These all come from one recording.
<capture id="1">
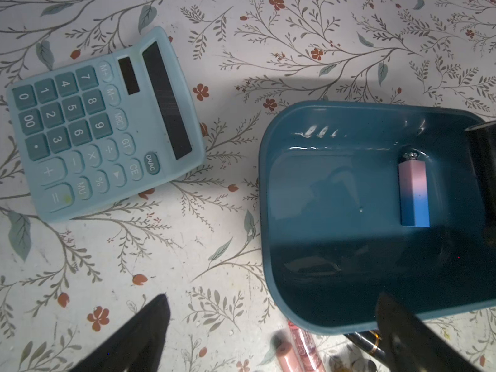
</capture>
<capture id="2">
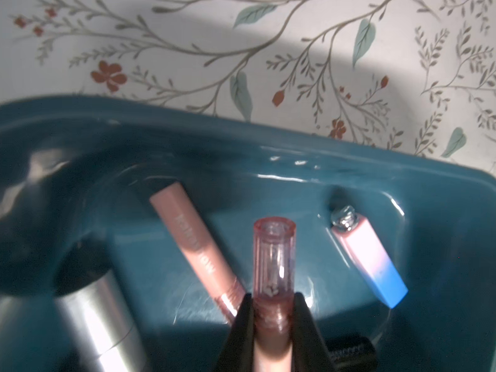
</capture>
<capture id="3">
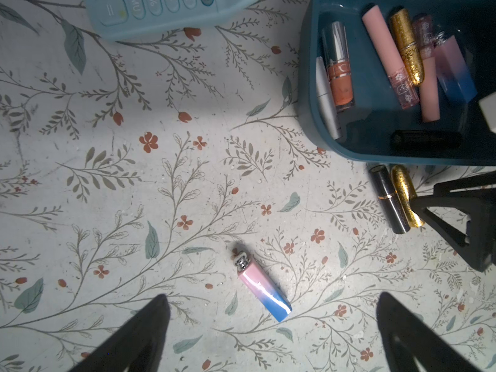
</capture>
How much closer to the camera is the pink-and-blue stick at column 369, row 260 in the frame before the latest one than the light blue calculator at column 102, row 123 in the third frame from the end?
3.9 cm.

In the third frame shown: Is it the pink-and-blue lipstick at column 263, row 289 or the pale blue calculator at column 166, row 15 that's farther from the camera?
The pink-and-blue lipstick.

